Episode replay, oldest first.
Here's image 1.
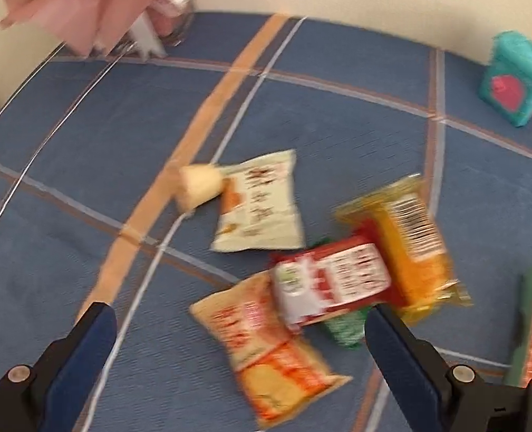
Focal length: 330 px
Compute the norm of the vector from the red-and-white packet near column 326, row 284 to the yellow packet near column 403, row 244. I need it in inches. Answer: 2.4 inches
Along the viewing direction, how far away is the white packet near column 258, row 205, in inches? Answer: 9.8 inches
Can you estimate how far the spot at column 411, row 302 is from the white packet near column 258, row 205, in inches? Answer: 5.3 inches
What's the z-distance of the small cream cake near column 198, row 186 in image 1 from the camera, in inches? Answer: 9.8 inches
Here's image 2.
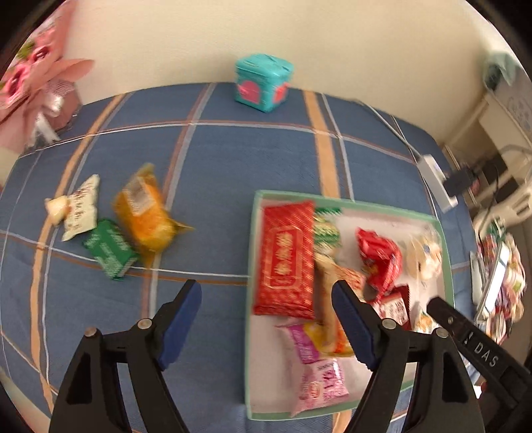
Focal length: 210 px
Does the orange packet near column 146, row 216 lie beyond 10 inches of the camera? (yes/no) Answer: no
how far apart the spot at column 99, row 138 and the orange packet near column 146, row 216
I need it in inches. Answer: 9.9 inches
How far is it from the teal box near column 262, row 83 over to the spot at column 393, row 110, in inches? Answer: 14.3 inches
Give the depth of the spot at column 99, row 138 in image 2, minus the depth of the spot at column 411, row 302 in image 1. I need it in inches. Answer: 2.5 inches
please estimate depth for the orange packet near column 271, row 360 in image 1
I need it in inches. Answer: 7.1 inches
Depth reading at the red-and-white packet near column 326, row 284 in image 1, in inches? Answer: 7.4 inches
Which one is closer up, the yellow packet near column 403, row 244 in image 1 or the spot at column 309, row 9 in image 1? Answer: the yellow packet near column 403, row 244 in image 1
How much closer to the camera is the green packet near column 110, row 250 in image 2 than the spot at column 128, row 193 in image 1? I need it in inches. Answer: 4.6 inches
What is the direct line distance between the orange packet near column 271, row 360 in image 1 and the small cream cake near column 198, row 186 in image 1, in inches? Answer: 5.6 inches
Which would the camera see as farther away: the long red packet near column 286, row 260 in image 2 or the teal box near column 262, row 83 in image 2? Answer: the teal box
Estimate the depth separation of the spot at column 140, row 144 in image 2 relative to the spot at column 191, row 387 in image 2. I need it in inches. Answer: 4.0 inches
